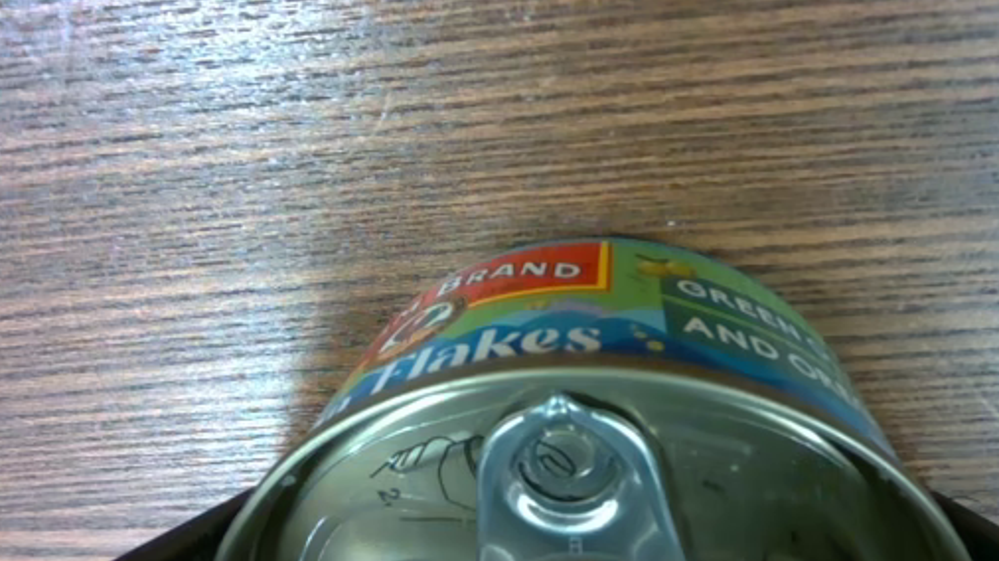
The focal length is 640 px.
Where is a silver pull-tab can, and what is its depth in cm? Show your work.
Location: (573, 500)
Opposite edges: (478, 517), (672, 517)
Size in the image = 672 - 478 = 194 px
Actual size ~ 1.9 cm
Depth = focal length * actual size / size in the image = 640 * 1.9 / 194 = 6.3 cm
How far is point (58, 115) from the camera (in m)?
0.076
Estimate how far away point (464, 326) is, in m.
0.069
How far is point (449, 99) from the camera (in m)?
0.074
